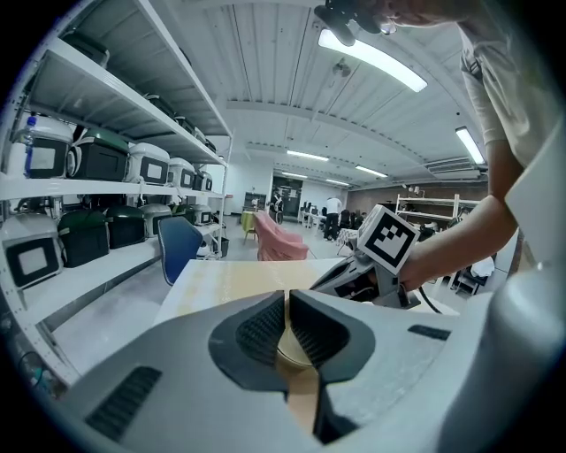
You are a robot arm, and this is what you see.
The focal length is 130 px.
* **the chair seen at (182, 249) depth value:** 0.83 meters
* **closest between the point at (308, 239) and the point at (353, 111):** the point at (353, 111)
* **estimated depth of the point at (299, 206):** 5.50 meters
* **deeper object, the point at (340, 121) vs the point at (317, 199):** the point at (317, 199)
